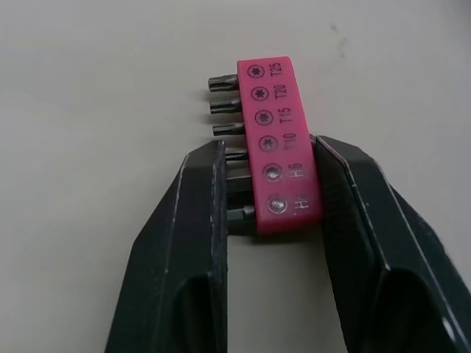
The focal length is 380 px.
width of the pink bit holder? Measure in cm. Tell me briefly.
That'd be about 1.6 centimeters.
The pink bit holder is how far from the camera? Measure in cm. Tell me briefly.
Approximately 10.1 centimeters.
